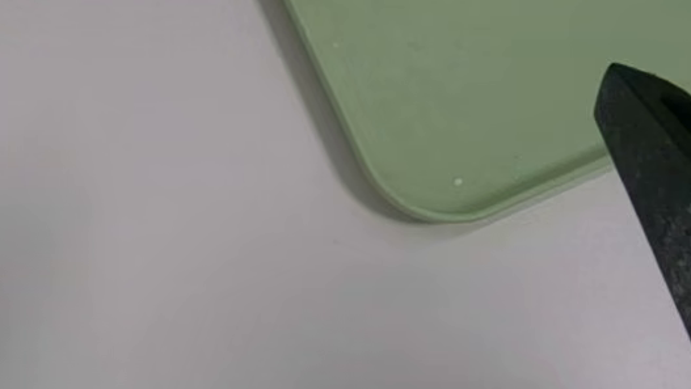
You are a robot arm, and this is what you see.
What's the distance from my viewpoint to pixel <473, 157>?
A. 32.7 cm
B. 49.3 cm
Answer: A. 32.7 cm
How far is pixel <150, 376> away from pixel <218, 110>?
A. 9.9 cm
B. 21.1 cm
Answer: A. 9.9 cm
Say the depth of pixel <291, 94>.
A. 73.5 cm
B. 48.5 cm
C. 32.0 cm
Answer: C. 32.0 cm
What's the depth of pixel <332, 146> in this frame?
A. 32.0 cm
B. 100.1 cm
C. 56.6 cm
Answer: A. 32.0 cm
Depth reading at pixel <218, 110>?
A. 31.3 cm
B. 62.5 cm
C. 15.7 cm
D. 124.8 cm
Answer: A. 31.3 cm
How far away does pixel <315, 26> sit from the point where this was shot?
A. 32.5 cm
B. 55.3 cm
C. 94.0 cm
D. 159.8 cm
Answer: A. 32.5 cm
what is distance of pixel <150, 376> to the camera
A. 29.0 cm
B. 55.8 cm
Answer: A. 29.0 cm
How far does the camera sit from pixel <598, 377>?
A. 16.1 cm
B. 32.2 cm
Answer: B. 32.2 cm
